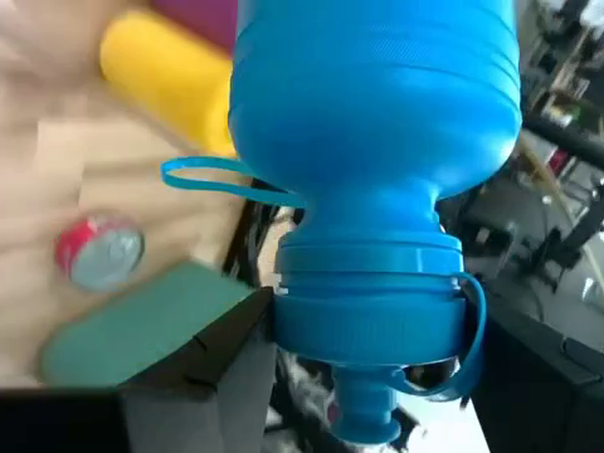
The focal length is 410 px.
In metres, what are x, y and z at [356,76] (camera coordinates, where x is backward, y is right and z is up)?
(-0.076, 0.010, 0.028)

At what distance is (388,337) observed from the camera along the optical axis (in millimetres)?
78

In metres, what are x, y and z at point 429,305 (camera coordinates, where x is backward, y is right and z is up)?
(-0.080, 0.026, -0.016)

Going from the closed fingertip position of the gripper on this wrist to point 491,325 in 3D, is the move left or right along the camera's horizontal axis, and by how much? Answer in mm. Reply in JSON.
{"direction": "right", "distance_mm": 21}

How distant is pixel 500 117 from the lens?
0.268 feet

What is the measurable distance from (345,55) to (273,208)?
0.635 meters

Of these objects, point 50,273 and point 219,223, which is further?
point 219,223

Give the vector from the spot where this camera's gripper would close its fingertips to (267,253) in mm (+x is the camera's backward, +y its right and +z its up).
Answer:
(-658, -81, -30)

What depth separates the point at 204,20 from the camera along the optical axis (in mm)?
340

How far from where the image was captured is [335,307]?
80mm

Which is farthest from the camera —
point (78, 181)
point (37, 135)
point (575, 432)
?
point (78, 181)

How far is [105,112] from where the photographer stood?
1.295 feet

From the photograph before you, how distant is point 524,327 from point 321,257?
0.042 m

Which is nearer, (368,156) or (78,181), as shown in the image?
(368,156)

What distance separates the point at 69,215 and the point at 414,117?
437mm

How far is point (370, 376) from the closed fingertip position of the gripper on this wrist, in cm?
2.6

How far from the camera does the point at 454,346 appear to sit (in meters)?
0.085

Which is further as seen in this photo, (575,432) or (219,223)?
(219,223)

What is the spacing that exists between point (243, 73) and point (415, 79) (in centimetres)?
3.8

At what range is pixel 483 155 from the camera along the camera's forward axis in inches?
3.35

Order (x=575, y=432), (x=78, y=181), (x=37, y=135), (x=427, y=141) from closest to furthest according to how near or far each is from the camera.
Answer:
(x=575, y=432)
(x=427, y=141)
(x=37, y=135)
(x=78, y=181)

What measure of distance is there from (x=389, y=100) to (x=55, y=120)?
1.222 feet

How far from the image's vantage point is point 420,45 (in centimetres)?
7.5

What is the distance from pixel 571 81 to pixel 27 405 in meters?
5.712

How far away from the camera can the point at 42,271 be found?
44.1cm

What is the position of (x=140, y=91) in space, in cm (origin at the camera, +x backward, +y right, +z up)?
(-33.3, -12.8, 10.7)

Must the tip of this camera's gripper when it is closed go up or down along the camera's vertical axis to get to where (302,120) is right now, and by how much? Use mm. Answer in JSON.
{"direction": "up", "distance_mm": 41}
